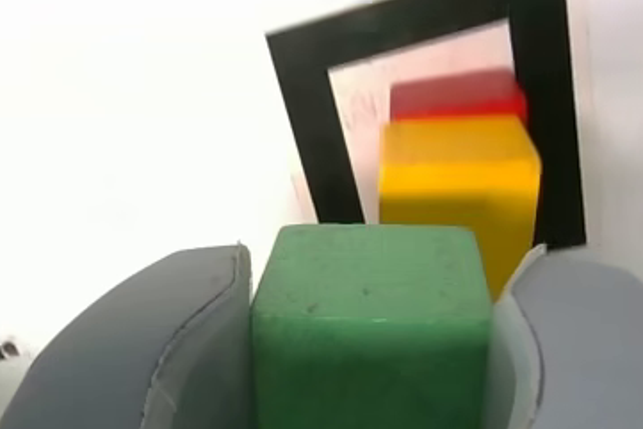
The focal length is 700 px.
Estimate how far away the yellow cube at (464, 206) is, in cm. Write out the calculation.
True span ~ 3.9 cm
Edge pixels: (380, 206), (535, 206)
Apparent span = 535 - 380 = 155 px
Distance from the camera = focal length * true span / apparent span = 700 * 3.9 / 155 = 17.6 cm
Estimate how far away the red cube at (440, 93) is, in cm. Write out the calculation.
True span ~ 4.4 cm
Edge pixels: (390, 93), (522, 93)
Apparent span = 522 - 390 = 132 px
Distance from the camera = focal length * true span / apparent span = 700 * 4.4 / 132 = 23.3 cm
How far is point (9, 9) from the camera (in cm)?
25.2
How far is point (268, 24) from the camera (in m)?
0.239
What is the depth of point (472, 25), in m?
0.229
